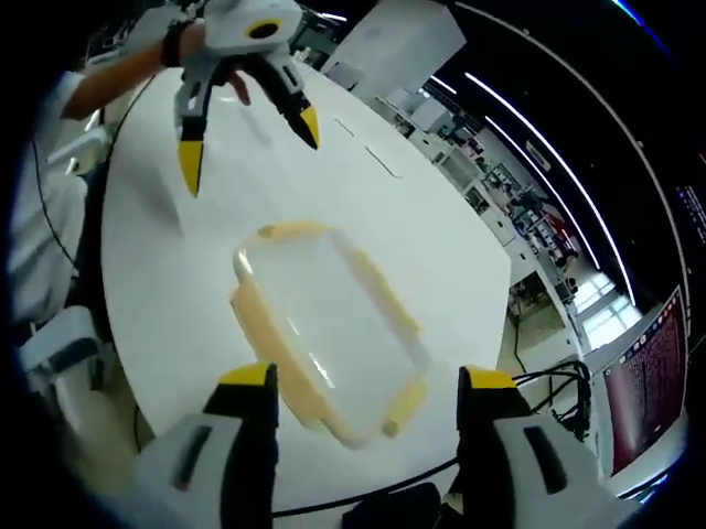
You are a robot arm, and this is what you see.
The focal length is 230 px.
### How far is the spot at pixel (426, 133) located from the spot at pixel (271, 209)? In cm, please. Tell me briefly.
~259.1 centimetres

### Is the spot at pixel (395, 423) farther from the camera than the spot at pixel (514, 107), or is it the other way around? Answer in a sentence.
That's the spot at pixel (514, 107).

### In terms of distance to the camera, which is greater: the spot at pixel (271, 209) or the spot at pixel (426, 133)? Answer in a sentence.
The spot at pixel (426, 133), it's more distant.

### How far away from the viewer does the spot at pixel (510, 153) sit? In cm, please. Tell me briefly.
421.0 centimetres, roughly.

### How far is the spot at pixel (220, 284) to the spot at pixel (510, 153)? In cm, please. Tell me briefly.
Approximately 601.2 centimetres.

### Say the depth of the spot at pixel (220, 284). In cm, please. Tell me briefly.
Roughly 15.8 centimetres.

### camera to the spot at pixel (264, 224) distance pls
In cm, please. Answer in a sentence.
The camera is 21.9 centimetres from the spot at pixel (264, 224).

### How far is the spot at pixel (395, 423) away from the spot at pixel (264, 224)? In cm, please. Tell me briefly.
23.1 centimetres

